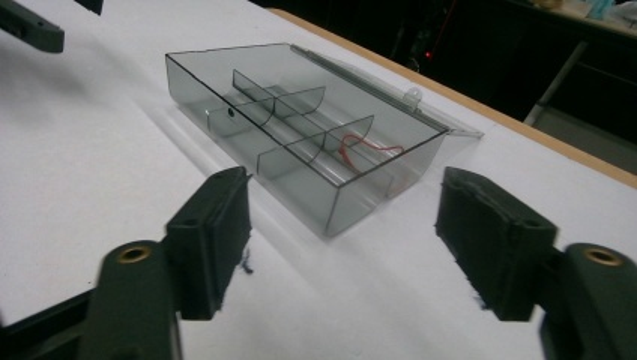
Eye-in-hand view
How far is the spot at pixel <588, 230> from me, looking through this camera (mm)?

250

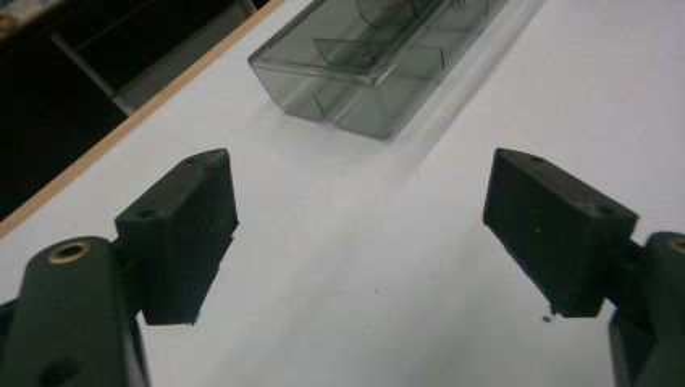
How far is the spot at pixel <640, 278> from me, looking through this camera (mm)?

67

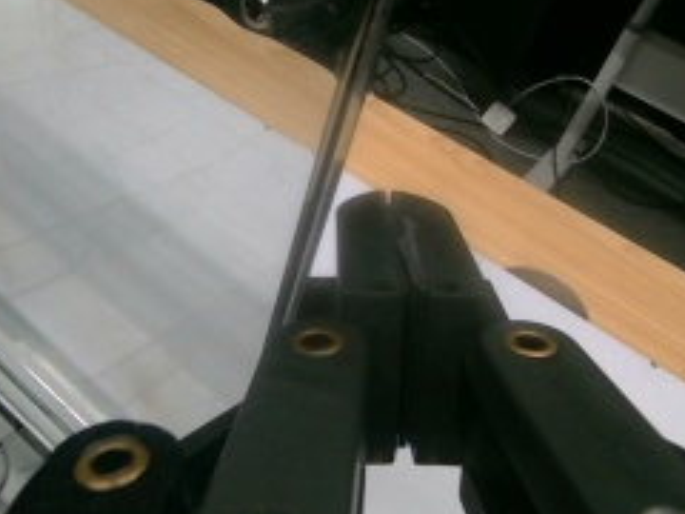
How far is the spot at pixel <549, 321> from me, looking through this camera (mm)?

253

